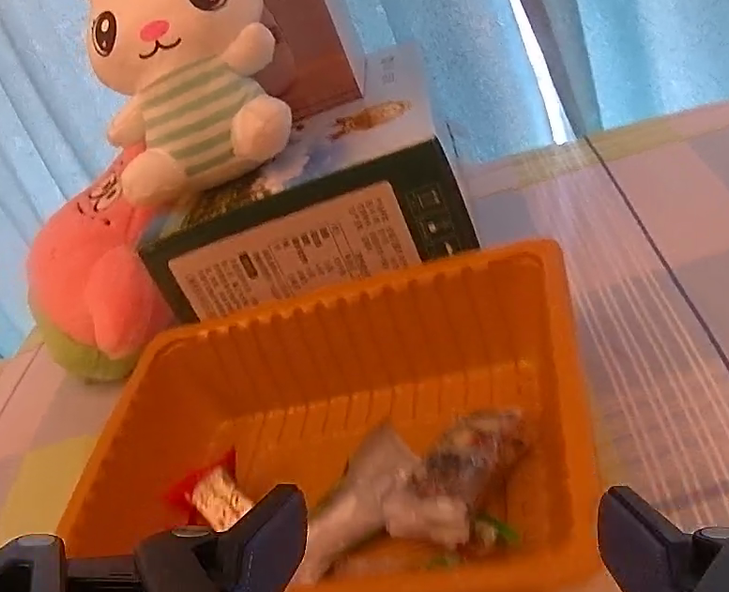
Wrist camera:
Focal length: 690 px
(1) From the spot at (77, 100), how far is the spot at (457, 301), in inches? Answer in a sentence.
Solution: The distance of the spot at (77, 100) from the spot at (457, 301) is about 24.7 inches.
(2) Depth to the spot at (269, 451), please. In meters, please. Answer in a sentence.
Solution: The range from the camera to the spot at (269, 451) is 0.420 meters.
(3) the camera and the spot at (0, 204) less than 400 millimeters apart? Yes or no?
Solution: No.
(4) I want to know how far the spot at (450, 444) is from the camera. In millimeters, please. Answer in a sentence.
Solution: The spot at (450, 444) is at a depth of 334 millimeters.
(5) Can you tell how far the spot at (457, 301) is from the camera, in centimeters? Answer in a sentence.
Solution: The spot at (457, 301) sits 39.0 centimeters from the camera.
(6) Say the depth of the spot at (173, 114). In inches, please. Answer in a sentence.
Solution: In camera coordinates, the spot at (173, 114) has a depth of 16.1 inches.
